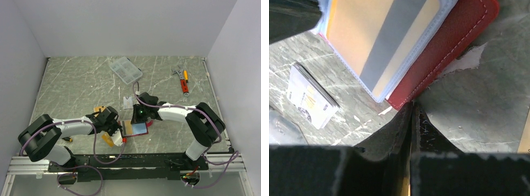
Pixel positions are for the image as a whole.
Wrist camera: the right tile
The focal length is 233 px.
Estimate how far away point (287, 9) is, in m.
0.114
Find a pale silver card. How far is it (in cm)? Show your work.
Pixel: (311, 96)
Edge pixels: (289, 76), (329, 119)
Apparent span = sqrt((329 - 289)**2 + (119 - 76)**2) = 59 px
Physical span ~ 5.9 cm
Distance = focal length * physical span / apparent span = 233 * 5.9 / 59 = 23.3 cm
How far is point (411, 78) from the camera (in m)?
0.131
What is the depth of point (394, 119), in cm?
11.2
